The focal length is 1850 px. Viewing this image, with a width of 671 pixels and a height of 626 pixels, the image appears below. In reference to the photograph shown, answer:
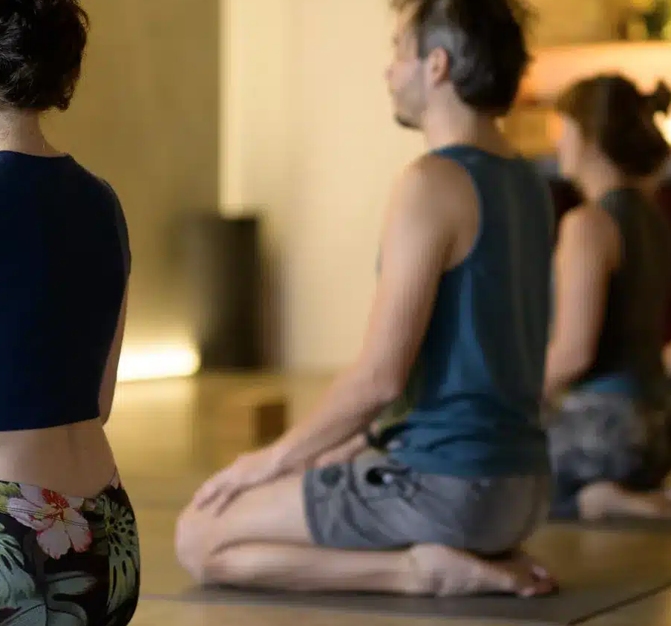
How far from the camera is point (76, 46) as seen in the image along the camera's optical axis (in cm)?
206

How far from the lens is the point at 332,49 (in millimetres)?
9048

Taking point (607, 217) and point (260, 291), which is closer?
point (607, 217)

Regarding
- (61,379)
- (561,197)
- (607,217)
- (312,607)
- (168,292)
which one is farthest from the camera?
(168,292)

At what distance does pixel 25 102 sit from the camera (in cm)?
203

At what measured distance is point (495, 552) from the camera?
2.94 meters

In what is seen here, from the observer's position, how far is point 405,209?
2.81 meters

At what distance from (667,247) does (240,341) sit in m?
5.09

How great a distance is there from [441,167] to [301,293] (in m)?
6.24

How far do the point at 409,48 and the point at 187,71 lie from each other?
5863 millimetres

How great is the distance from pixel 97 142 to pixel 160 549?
15.4 ft

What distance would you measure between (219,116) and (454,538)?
6338mm

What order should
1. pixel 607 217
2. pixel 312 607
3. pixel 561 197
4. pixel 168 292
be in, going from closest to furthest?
pixel 312 607
pixel 607 217
pixel 561 197
pixel 168 292

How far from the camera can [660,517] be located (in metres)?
3.89

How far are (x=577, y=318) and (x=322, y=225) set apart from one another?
527 cm

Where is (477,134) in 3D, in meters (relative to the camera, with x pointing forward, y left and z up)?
(2.90, -0.22, 0.28)

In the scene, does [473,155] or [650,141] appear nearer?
[473,155]

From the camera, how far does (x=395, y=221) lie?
282 centimetres

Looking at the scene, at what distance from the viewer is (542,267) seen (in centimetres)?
294

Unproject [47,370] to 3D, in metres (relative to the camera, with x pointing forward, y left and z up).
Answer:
(2.01, 0.31, -0.06)

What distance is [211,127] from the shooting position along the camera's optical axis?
29.3 feet

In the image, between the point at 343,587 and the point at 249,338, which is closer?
the point at 343,587

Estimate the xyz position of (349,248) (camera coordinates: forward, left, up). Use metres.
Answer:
(9.00, -0.07, 0.31)
